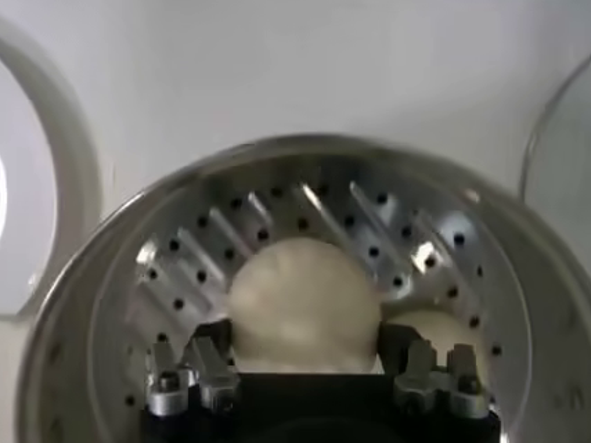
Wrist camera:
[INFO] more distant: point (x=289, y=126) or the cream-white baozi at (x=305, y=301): point (x=289, y=126)
